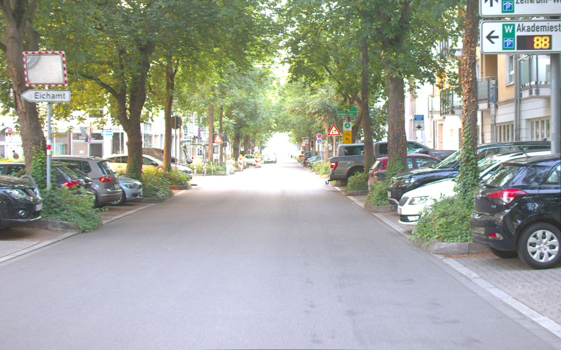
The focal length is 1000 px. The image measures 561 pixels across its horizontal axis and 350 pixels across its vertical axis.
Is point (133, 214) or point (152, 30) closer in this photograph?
point (133, 214)

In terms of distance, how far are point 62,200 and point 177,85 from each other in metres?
24.9

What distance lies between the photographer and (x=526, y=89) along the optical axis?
38.3m

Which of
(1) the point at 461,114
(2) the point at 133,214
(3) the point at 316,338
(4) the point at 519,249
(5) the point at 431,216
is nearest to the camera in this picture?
(3) the point at 316,338

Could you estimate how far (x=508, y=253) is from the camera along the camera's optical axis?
14433 mm

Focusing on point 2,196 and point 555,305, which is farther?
point 2,196

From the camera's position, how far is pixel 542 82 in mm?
32690

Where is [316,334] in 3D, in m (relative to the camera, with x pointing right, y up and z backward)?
(0.33, -1.39, -8.60)

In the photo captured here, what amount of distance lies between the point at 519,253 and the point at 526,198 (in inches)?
28.4

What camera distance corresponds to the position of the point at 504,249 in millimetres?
13256

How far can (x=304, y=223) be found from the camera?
2253 cm

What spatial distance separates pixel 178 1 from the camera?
3030 centimetres

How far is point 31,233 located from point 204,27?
1184cm

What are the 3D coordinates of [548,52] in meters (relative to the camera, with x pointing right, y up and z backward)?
(4.08, 1.80, -15.15)

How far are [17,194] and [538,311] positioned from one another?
37.0 feet

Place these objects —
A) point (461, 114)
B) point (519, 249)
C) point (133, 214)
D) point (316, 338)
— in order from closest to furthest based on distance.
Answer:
point (316, 338) < point (519, 249) < point (133, 214) < point (461, 114)

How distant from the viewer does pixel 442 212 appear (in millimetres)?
17331

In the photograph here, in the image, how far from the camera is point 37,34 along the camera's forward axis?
72.3 ft

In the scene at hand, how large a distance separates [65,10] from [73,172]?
14.5 ft

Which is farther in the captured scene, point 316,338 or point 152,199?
point 152,199

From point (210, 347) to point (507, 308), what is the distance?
3.72m

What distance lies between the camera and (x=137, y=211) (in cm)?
2793

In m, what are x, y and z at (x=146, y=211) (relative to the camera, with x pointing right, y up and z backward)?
(-3.75, -1.13, -28.43)
